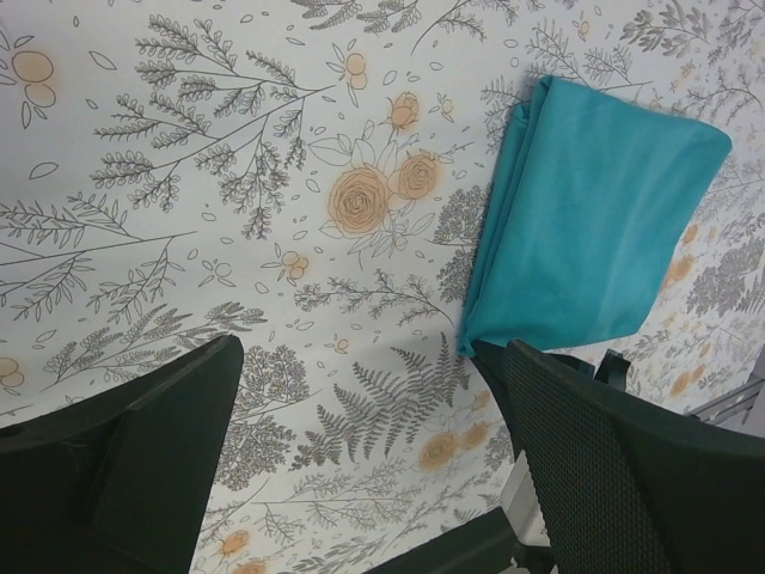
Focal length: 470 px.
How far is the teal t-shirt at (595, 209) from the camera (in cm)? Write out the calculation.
Physical size ≈ 19.2 cm
Opposite edges: (553, 348), (629, 102)
Size in pixels = √((629 − 553)² + (348 − 102)²) = 257 px
Depth = focal length × physical size ÷ size in pixels = 470 × 19.2 ÷ 257 = 35.1 cm
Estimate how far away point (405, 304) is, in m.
0.32
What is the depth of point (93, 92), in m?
0.19
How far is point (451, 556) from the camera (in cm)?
48.2
